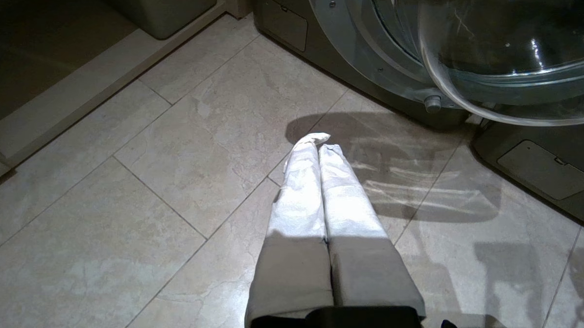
What is the depth value of the spot at pixel x=453, y=139, in centimeters? Just the number.
89.2
What is the depth value of the pale tiled floor at x=122, y=233, in centimeters? Just the number.
74.0
What is the depth value of the spot at pixel x=161, y=94, in centimeters? Just the number.
92.3
What is the depth value of the spot at pixel x=461, y=205, in centimeters? Just the number.
80.2
What is the depth value of the spot at pixel x=6, y=208, in centimeters? Just the number.
75.4
What is the depth value of the spot at pixel x=193, y=140, in centimeters? Just the number.
86.1
Is it the case that the spot at pixel x=434, y=310 is closer to the camera than the spot at pixel x=307, y=82? (yes/no)
Yes
What's the spatial distance between the spot at pixel x=461, y=205 and the pale tiled floor at x=122, y=233, in centimeters? Just the number.
81.7
